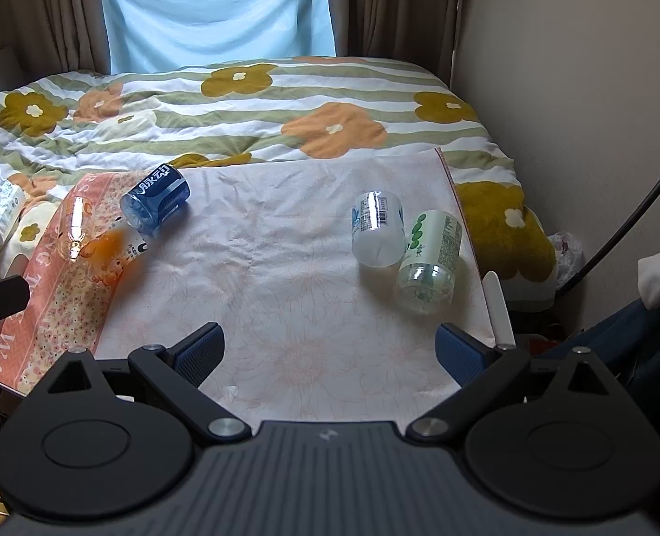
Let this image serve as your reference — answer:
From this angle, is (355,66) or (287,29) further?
(287,29)

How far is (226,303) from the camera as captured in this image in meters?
0.38

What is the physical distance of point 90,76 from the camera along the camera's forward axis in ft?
3.77

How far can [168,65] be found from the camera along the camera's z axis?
1.37 metres

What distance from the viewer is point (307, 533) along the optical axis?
1.42 inches

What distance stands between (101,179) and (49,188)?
1.718 feet

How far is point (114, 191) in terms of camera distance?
0.49m

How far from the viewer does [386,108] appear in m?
0.98

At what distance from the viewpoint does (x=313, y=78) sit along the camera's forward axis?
107.7cm

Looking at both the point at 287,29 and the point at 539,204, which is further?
the point at 287,29

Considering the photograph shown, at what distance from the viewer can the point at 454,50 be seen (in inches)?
48.69

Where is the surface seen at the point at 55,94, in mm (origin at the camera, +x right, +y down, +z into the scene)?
(-1187, -716, 992)

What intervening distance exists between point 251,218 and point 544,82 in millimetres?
916

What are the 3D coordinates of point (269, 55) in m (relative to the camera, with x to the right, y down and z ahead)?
(-0.292, -1.013, 1.416)

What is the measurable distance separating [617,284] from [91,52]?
2211 mm

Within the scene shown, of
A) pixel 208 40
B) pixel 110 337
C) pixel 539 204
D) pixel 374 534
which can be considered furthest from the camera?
pixel 208 40

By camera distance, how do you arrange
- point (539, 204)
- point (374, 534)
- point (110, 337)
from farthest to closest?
point (539, 204) > point (110, 337) > point (374, 534)

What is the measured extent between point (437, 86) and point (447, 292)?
1096 millimetres

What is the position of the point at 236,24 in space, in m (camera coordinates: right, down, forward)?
(-0.434, -1.120, 1.273)

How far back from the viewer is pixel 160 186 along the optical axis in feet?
1.34

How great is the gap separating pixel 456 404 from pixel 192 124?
1.07 meters

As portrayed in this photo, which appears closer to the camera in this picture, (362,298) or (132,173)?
(362,298)

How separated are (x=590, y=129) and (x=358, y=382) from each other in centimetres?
82.0
